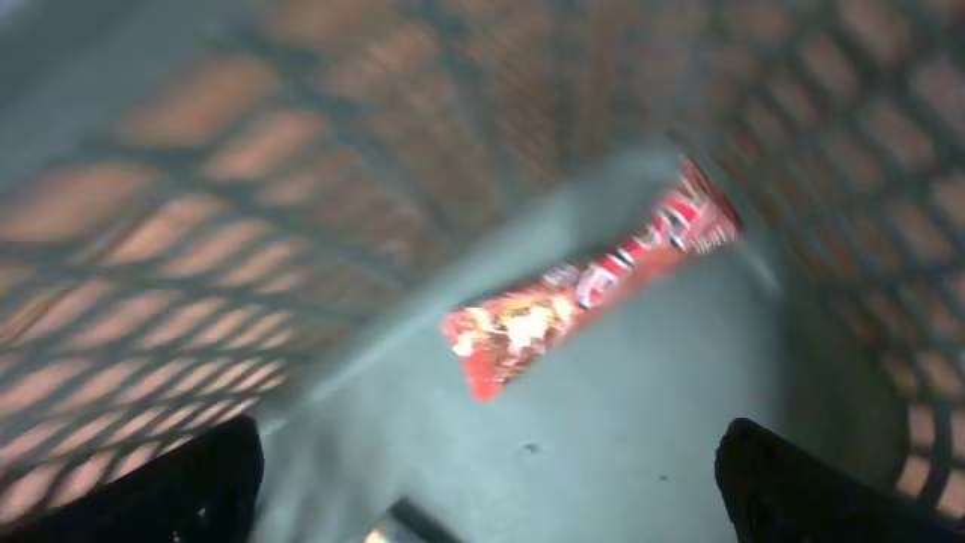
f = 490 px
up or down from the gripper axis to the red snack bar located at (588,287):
down
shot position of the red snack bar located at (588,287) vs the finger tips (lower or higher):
higher
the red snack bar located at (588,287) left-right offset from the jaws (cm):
6.0 to the right
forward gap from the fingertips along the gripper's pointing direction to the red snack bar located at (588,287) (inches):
7.3
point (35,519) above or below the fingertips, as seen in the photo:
below
